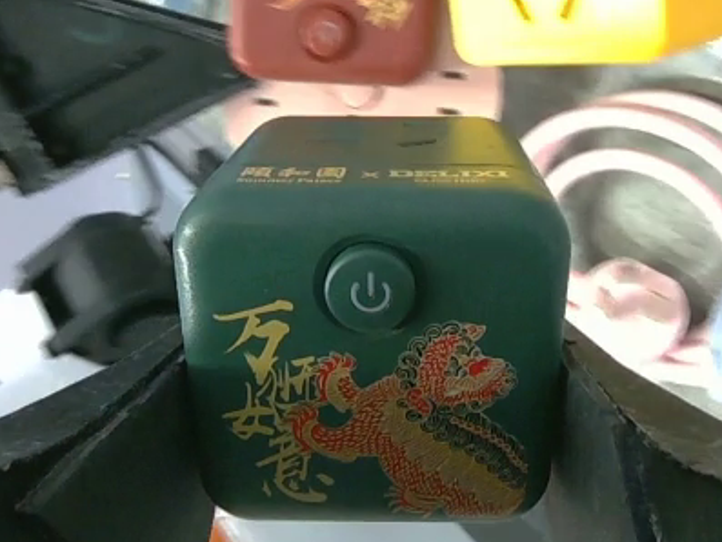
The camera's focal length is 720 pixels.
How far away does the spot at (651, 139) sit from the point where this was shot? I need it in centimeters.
Roughly 24.1 centimetres.
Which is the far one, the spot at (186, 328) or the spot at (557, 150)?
The spot at (557, 150).
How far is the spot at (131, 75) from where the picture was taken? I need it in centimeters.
Roughly 24.2 centimetres.
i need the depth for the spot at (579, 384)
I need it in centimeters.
Roughly 9.8 centimetres.
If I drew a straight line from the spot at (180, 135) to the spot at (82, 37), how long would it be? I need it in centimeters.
Roughly 35.3 centimetres.
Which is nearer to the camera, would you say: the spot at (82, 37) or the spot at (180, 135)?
The spot at (82, 37).
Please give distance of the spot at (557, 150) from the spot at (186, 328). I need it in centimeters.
Roughly 20.8 centimetres.
